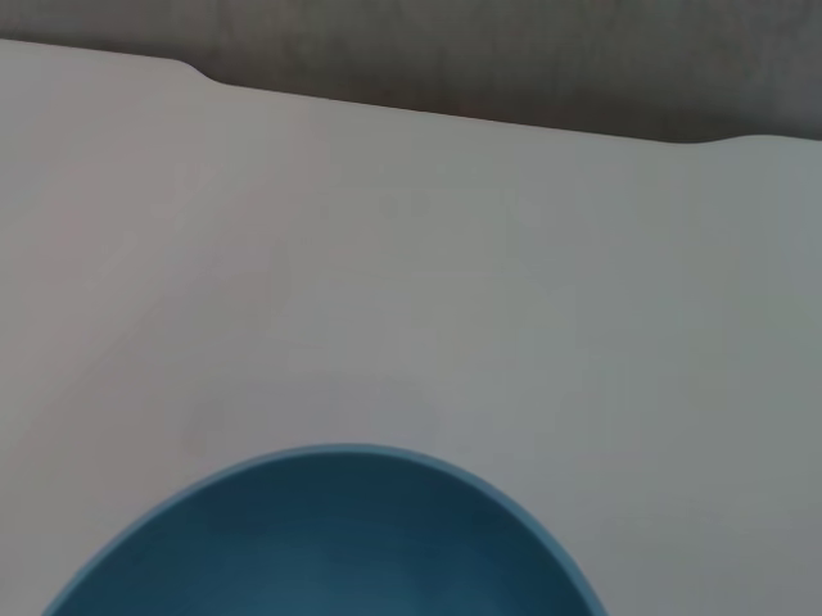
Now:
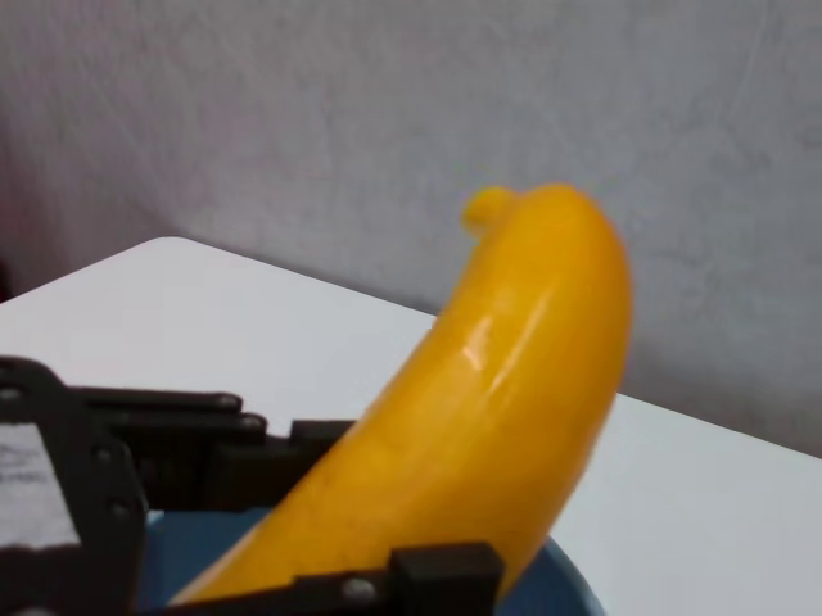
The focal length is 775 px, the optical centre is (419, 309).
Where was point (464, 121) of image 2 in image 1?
out of view
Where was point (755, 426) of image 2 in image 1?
[451, 110]
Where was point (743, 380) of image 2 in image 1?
[430, 62]
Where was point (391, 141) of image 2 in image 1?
out of view
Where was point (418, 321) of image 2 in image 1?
[95, 60]
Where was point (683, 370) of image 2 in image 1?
[376, 63]
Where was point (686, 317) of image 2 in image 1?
[364, 0]
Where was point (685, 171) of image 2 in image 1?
out of view
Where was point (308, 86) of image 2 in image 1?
out of view
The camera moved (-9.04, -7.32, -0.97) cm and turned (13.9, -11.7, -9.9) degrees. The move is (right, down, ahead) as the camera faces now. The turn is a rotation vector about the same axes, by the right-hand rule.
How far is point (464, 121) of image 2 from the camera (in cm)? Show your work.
Match in image 1: out of view, so can't triangulate
Depth ≈ 57.8 cm
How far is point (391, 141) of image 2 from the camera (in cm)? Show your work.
Match in image 1: out of view, so can't triangulate
Depth ≈ 62.6 cm
